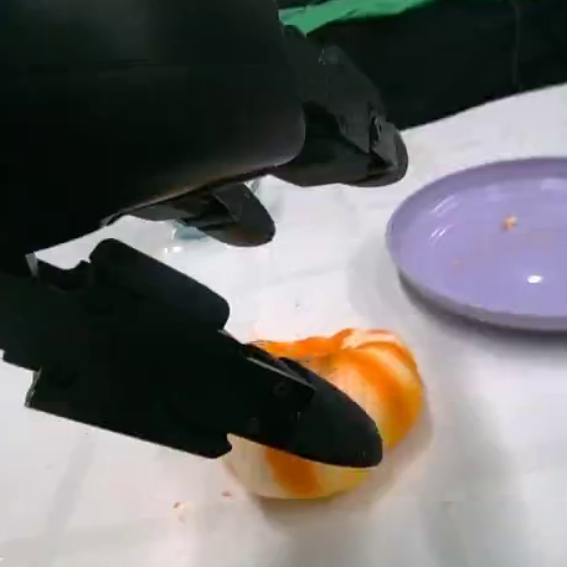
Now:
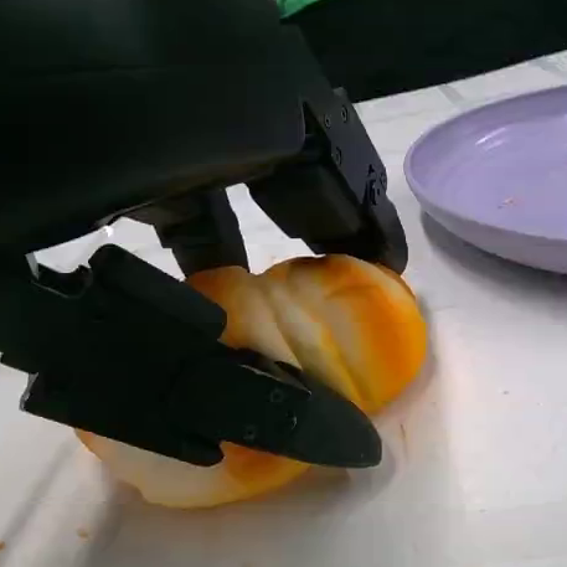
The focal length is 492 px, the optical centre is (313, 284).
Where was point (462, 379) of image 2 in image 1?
[429, 392]
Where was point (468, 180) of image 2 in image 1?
[428, 242]
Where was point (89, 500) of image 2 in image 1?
[219, 476]
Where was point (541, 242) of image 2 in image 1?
[473, 309]
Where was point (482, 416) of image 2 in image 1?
[441, 414]
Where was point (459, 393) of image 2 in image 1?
[428, 402]
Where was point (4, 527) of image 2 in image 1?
[171, 495]
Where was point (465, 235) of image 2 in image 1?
[428, 296]
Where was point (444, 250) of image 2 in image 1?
[414, 300]
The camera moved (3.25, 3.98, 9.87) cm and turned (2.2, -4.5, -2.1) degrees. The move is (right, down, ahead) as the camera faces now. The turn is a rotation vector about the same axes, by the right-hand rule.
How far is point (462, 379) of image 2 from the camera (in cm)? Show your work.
Match in image 1: (429, 392)
Lens distortion: small
Without the rotation = (429, 392) rotated by (-2.2, 4.5, 2.1) degrees = (467, 420)
Disparity in y = 420 - 379 = 41 px
Pixels from centre = 420 - 284 = 136 px
Depth = (focal length * move down - pixels from centre * move ahead) / disparity = (492 * 3.98 - 136 * 9.87) / 41 = (1958.16 - 1342.32) / 41 = 615.84 / 41 = 15.0 cm
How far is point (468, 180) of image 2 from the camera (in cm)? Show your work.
Match in image 1: (428, 242)
Lens distortion: small
Without the rotation = (428, 242) rotated by (-2.2, 4.5, 2.1) degrees = (470, 265)
Disparity in y = 265 - 180 = 85 px
Pixels from centre = 265 - 284 = -19 px
Depth = (focal length * move down - pixels from centre * move ahead) / disparity = (492 * 3.98 - (-19) * 9.87) / 85 = (1958.16 - (-187.53)) / 85 = 2145.69 / 85 = 25.2 cm
